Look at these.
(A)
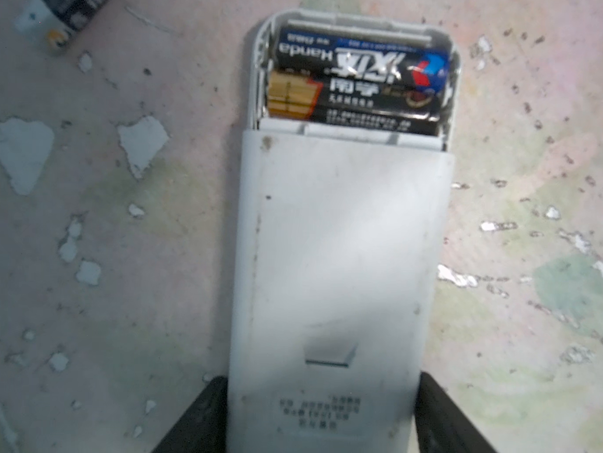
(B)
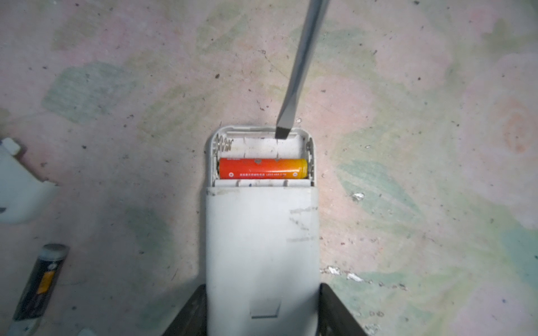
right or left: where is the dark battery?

left

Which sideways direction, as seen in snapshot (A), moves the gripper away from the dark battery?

left

